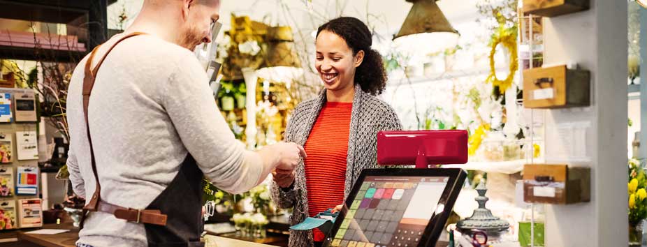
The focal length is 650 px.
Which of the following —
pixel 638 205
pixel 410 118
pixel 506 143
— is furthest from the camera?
pixel 410 118

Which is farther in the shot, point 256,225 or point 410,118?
point 410,118

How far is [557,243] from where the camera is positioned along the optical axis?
169 centimetres

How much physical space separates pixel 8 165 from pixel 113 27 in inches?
84.0

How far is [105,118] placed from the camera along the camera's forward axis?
1.49 meters

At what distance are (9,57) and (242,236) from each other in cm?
229

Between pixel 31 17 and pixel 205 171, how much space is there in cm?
454

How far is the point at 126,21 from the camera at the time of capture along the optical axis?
19.5 feet

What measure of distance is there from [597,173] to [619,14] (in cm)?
41

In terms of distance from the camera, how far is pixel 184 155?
1.53 meters

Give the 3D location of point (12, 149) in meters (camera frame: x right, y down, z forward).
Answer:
(-2.13, 0.18, 4.46)

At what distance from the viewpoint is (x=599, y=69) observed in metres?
1.60

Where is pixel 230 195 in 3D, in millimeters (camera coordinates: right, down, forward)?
(-737, 566, 5152)

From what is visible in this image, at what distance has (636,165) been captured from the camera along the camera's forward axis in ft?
9.20

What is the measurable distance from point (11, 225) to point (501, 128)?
3.27 m

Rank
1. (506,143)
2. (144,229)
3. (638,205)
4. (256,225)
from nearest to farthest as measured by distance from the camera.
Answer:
(144,229) → (638,205) → (506,143) → (256,225)

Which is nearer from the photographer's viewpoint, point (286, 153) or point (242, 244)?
point (286, 153)

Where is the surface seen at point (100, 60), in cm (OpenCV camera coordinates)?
(-52, -15, 152)

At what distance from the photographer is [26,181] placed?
448cm

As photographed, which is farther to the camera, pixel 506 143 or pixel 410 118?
pixel 410 118

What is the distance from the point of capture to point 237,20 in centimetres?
577

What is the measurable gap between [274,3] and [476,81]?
2.63 meters

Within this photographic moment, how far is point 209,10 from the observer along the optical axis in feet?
5.44
